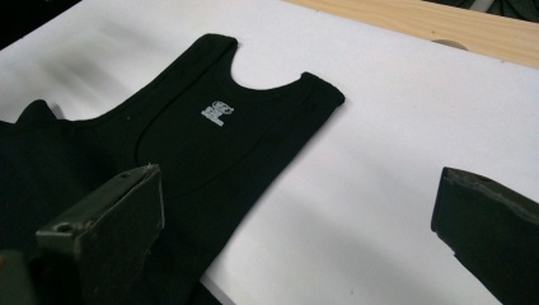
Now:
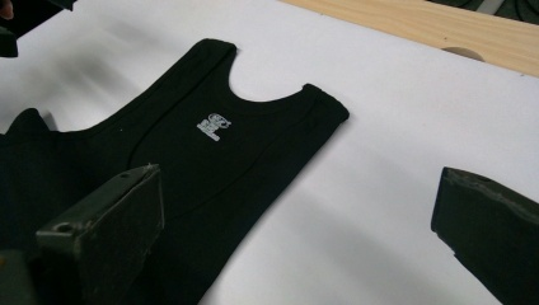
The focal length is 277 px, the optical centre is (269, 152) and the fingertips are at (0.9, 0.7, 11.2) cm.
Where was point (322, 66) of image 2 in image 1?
[319, 57]
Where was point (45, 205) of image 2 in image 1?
[57, 185]
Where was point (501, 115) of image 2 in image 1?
[484, 96]
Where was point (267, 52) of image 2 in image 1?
[267, 45]
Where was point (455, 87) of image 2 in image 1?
[442, 73]
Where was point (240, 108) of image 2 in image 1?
[243, 96]
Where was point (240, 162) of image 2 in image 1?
[243, 144]
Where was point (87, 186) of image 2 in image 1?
[97, 168]
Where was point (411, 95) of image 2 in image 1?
[402, 81]
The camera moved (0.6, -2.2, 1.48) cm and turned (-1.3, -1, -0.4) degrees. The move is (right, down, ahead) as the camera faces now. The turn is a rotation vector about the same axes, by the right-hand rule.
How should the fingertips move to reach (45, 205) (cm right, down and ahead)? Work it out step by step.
Same point in image 1: (57, 185)
Lens distortion: small
With the camera's turn undone = (57, 185) rotated by (1.3, 1, 0.4) degrees = (65, 177)
Shift in y = 177 - 205 = -28 px
Pixels from centre = 177 - 152 = 25 px
Depth = (focal length · move down - pixels from centre · move ahead) / shift = (277 · (-2.2) - 25 · 1.48) / (-28) = (-609.4 - 37) / (-28) = -646.4 / (-28) = 23.1 cm
Right of the camera ≈ -18.9 cm
Down from the camera ≈ 4.5 cm
From the fingertips = (right, down, depth) - fingertips = (-18.9, 4.5, 23.1) - (0.9, 0.7, 11.2) = (-19.8, 3.8, 11.9) cm
Is that point where the fingertips would close? no
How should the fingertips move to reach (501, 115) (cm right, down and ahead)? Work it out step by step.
Same point in image 1: (484, 96)
Lens distortion: small
With the camera's turn undone = (484, 96) rotated by (1.3, 1, 0.4) degrees = (493, 90)
Shift in y = 90 - 115 = -25 px
Pixels from centre = 90 - 152 = -62 px
Depth = (focal length · move down - pixels from centre · move ahead) / shift = (277 · (-2.2) - (-62) · 1.48) / (-25) = (-609.4 - (-91.76)) / (-25) = -517.64 / (-25) = 20.7 cm
Right of the camera ≈ 17.5 cm
Down from the camera ≈ -2.8 cm
From the fingertips = (right, down, depth) - fingertips = (17.5, -2.8, 20.7) - (0.9, 0.7, 11.2) = (16.6, -3.5, 9.5) cm
Is that point where the fingertips would close? no
